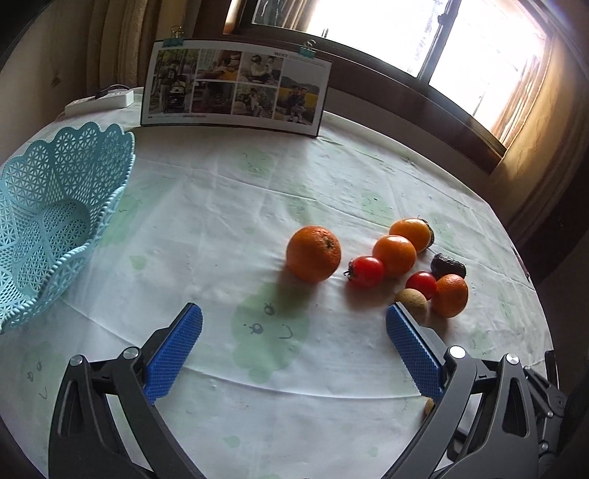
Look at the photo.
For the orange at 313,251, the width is 3.7 cm.
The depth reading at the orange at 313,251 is 14.5 cm.
